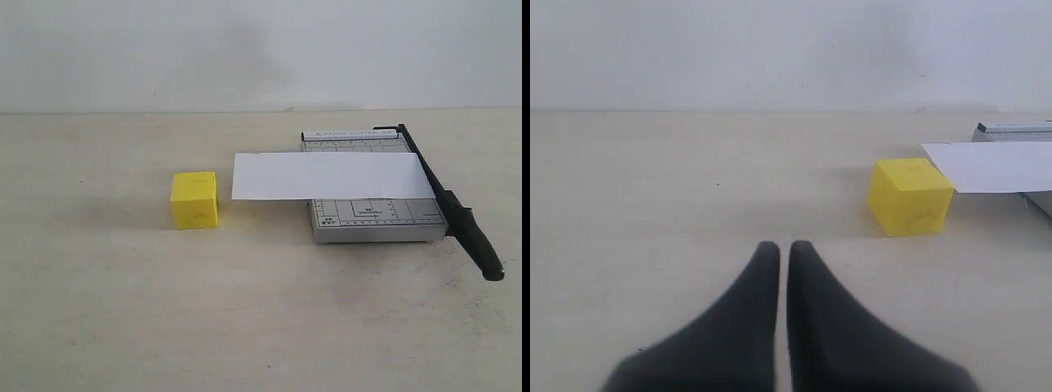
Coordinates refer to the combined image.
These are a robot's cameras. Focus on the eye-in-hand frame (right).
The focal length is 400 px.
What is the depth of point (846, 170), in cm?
51.7
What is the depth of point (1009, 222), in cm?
43.4
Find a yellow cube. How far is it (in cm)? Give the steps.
Location: (911, 196)
Opposite edges: (866, 198), (952, 195)
Apparent size = √((952 - 866)² + (198 - 195)²) = 86 px
Real size ≈ 8.9 cm
Distance from the camera = focal length · real size / apparent size = 400 · 8.9 / 86 = 41.4 cm
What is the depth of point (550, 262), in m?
0.353
